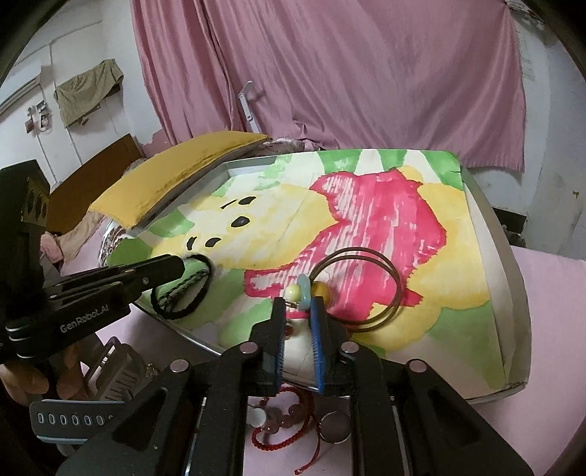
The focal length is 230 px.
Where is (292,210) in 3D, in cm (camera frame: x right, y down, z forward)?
(-0.3, -3.9, 24.0)

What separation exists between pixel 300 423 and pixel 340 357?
0.06 m

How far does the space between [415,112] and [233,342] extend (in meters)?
1.16

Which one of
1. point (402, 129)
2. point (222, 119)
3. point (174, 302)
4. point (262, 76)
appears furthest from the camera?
point (222, 119)

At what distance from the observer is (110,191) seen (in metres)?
0.51

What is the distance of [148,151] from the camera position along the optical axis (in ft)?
6.31

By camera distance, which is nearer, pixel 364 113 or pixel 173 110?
pixel 364 113

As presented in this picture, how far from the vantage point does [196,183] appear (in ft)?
0.98

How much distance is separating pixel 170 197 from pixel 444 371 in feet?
1.93

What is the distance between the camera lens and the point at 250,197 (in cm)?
28.4

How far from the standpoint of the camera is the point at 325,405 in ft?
0.33

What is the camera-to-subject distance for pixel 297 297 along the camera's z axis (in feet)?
0.45

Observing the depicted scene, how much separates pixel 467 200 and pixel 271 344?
0.755ft

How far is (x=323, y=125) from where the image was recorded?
3.686 feet

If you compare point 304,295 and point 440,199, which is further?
point 440,199

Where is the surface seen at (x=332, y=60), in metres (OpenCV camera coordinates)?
(0.182, -0.906, 0.805)

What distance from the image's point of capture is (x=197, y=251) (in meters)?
0.22

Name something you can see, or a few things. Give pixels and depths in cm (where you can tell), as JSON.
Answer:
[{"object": "painted tray", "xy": [487, 256], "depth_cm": 12.9}, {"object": "flower hair tie", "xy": [304, 289]}, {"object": "black band", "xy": [183, 293]}]
